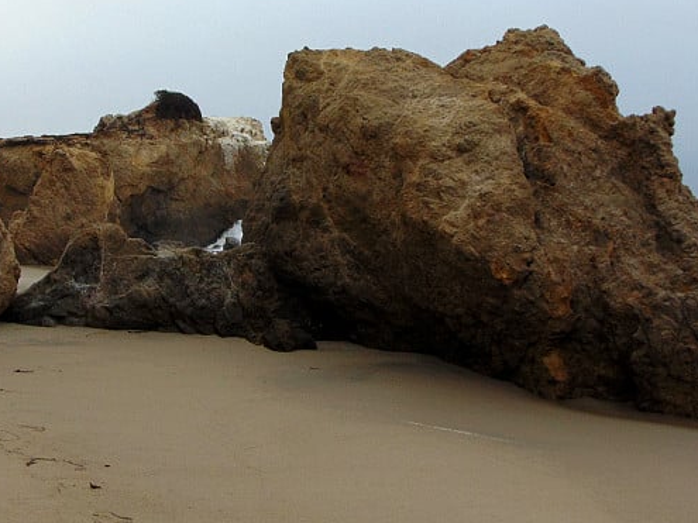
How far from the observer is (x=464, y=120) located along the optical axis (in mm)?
6520

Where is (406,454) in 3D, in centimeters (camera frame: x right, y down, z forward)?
(26, 88, 433)

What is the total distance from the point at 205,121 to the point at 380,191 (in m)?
15.1

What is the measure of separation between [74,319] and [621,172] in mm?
4611

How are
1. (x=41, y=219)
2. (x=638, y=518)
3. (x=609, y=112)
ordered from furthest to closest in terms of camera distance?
(x=41, y=219)
(x=609, y=112)
(x=638, y=518)

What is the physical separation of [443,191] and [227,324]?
240 cm

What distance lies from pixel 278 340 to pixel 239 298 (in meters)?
0.67

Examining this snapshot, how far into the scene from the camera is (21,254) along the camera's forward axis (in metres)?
16.2

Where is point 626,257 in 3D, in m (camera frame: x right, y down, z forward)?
(1.81, -0.03, 6.27)

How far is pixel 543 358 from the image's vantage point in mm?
6148

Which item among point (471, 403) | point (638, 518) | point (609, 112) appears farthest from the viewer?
point (609, 112)

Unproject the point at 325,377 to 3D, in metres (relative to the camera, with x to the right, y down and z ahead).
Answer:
(-0.16, 0.77, 6.29)

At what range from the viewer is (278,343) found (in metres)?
7.15

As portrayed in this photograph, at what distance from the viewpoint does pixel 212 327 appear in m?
7.72

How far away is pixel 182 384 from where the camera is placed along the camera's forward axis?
578cm

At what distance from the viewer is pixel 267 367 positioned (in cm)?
654

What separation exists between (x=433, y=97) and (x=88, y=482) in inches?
167

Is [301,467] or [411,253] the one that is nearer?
[301,467]

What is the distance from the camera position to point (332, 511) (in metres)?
3.44

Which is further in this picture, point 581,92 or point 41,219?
point 41,219

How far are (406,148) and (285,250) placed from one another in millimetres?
1458

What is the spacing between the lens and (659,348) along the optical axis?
5.78 meters
